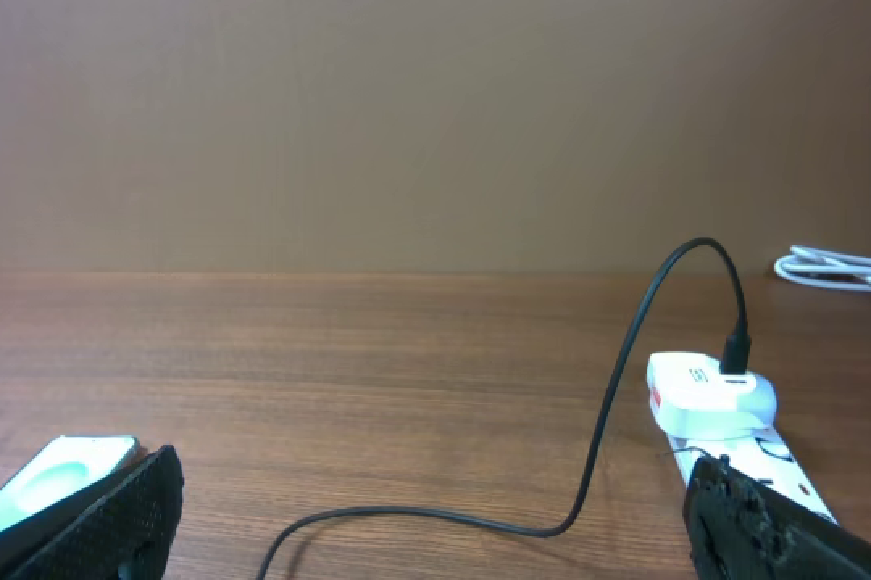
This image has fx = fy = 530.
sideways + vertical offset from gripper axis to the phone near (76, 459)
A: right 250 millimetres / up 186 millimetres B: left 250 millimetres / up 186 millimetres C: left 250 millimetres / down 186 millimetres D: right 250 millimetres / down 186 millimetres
C

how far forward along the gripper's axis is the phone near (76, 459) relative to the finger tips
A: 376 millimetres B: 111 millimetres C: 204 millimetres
C

